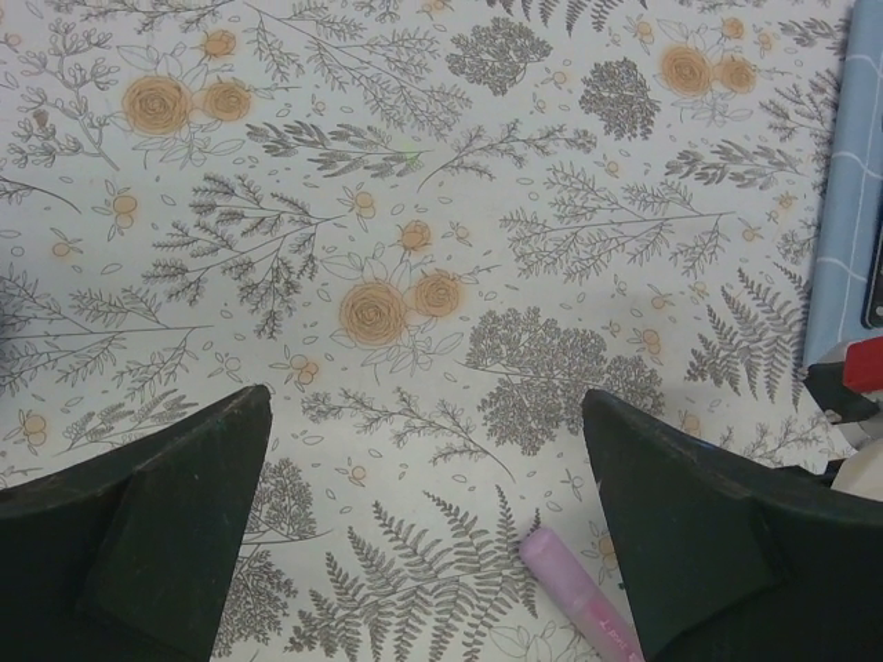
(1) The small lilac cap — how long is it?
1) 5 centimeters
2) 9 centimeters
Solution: 1)
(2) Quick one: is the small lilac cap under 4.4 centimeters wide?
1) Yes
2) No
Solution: 1)
